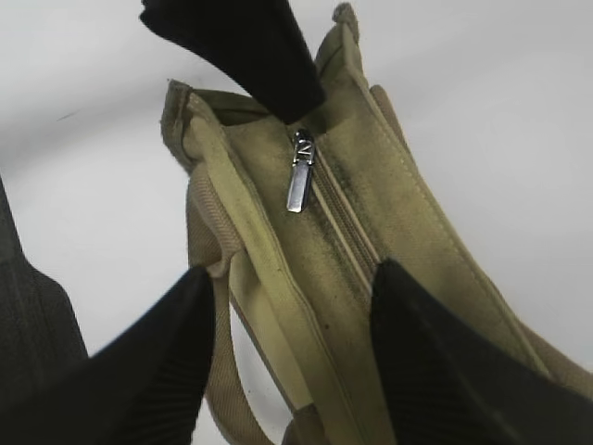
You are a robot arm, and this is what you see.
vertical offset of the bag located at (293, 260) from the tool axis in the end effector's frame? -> Down 1.3 inches.
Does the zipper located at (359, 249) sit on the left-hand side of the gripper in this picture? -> No.
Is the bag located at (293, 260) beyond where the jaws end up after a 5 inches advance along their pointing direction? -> No.
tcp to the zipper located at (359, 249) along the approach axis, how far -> Roughly 2.8 inches.
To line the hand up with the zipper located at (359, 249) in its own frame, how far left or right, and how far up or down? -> Right 1.2 inches / down 1.0 inches.
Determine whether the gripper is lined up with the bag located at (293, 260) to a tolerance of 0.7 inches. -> No.
